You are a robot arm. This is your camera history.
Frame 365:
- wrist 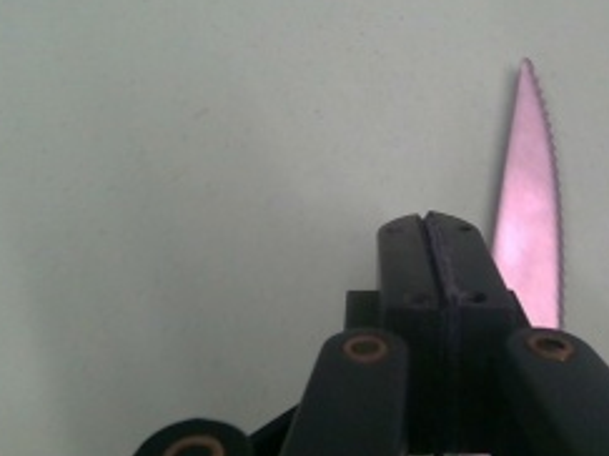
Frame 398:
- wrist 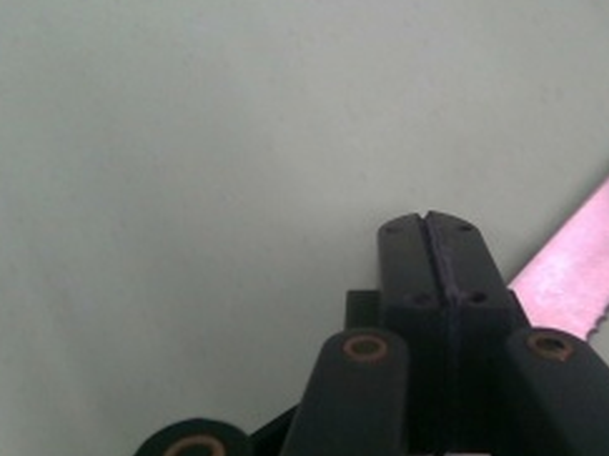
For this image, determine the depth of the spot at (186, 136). roughly 12.7 centimeters
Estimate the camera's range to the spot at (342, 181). roughly 11.9 centimeters
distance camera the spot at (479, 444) roughly 7.6 centimeters
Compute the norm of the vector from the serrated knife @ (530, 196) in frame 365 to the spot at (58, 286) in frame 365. roughly 12.4 centimeters
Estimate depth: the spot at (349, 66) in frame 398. roughly 12.3 centimeters
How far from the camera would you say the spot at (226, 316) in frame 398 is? roughly 11.8 centimeters
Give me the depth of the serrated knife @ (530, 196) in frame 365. roughly 13.0 centimeters
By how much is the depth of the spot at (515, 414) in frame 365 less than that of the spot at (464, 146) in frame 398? 4.9 centimeters
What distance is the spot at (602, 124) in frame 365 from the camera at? roughly 13.1 centimeters
